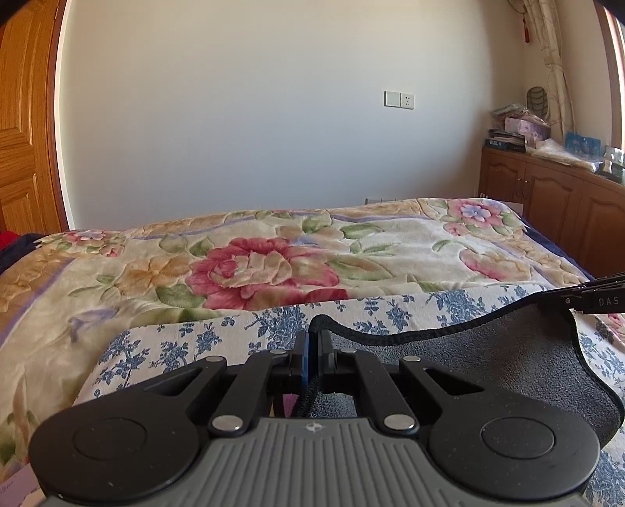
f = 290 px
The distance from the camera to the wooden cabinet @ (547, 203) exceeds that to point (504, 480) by 1.012 m.
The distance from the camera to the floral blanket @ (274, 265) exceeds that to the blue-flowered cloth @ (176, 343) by 0.220 m.
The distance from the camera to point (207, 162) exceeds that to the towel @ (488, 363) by 1.155 m.
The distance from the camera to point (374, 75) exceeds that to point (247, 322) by 0.909 m.
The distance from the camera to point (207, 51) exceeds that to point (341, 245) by 0.454 m.
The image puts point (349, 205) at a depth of 1.548 m.
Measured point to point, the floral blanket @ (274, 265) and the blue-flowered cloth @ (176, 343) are 0.253 m apart.
